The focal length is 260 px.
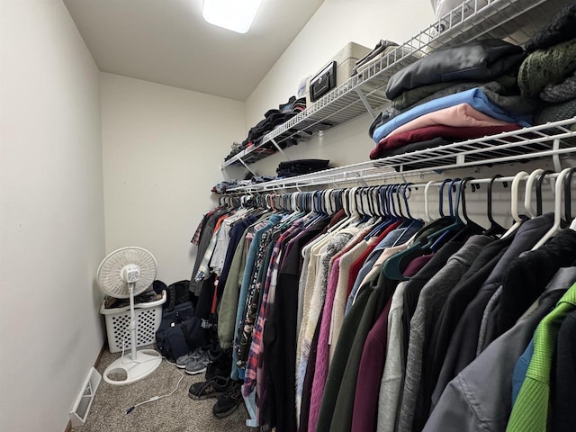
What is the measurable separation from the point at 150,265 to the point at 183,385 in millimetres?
894

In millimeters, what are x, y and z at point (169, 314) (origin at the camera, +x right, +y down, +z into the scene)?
(-1060, 883, 2305)

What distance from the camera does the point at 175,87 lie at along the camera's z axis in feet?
8.76

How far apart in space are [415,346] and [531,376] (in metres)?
0.19

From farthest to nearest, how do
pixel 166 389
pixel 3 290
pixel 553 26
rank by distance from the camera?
pixel 166 389, pixel 3 290, pixel 553 26

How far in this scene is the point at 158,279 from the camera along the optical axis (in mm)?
2615

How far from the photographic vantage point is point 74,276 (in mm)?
1555

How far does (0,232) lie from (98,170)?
1571 millimetres

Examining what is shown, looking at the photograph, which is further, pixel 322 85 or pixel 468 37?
pixel 322 85

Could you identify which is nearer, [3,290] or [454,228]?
[454,228]

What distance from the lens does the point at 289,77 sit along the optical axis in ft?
6.59

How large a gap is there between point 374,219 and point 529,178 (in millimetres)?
462

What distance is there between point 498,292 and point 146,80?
3.12 metres

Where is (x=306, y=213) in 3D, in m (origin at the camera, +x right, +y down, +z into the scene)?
(0.09, -0.01, 1.30)

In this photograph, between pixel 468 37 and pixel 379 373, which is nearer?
pixel 379 373

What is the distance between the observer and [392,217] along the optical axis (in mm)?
894

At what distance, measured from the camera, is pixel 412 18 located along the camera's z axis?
1.04 meters

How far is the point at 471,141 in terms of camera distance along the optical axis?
561mm

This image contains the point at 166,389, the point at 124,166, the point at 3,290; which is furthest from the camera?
the point at 124,166

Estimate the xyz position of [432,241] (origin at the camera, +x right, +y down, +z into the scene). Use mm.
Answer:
(365, 65, 650)

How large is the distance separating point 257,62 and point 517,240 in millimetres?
2328

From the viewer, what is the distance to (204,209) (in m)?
2.86

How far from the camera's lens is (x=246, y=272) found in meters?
1.22
